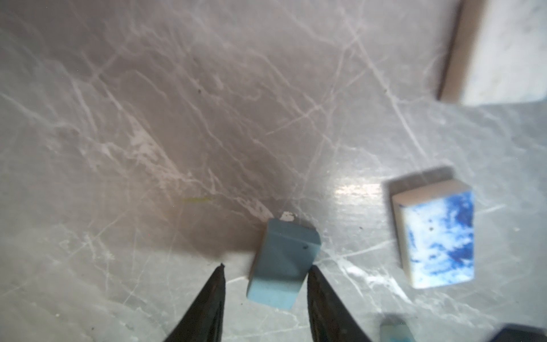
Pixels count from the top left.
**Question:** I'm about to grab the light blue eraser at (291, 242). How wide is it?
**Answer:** Approx. 2.5 cm.

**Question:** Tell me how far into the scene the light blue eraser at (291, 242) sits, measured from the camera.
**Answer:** Approx. 8.5 cm.

